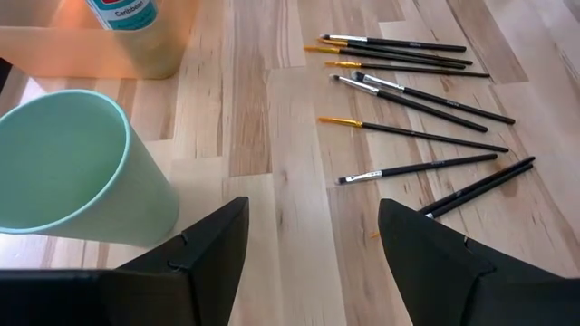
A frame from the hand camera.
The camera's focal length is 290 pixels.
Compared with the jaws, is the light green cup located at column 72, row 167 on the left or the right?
left
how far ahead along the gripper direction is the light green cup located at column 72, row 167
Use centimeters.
8.8
